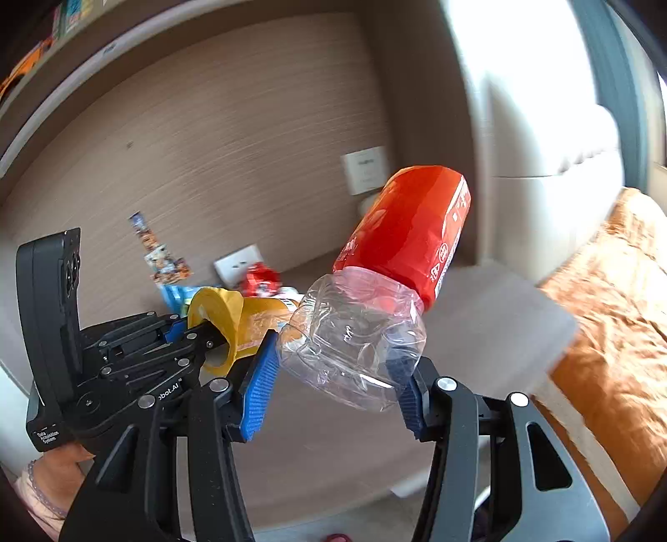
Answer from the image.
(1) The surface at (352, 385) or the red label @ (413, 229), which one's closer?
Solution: the surface at (352, 385)
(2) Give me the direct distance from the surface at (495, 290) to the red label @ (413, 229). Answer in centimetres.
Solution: 30.5 cm
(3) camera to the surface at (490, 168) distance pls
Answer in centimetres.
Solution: 29.5 cm
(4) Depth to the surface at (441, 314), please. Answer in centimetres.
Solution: 32.4 cm
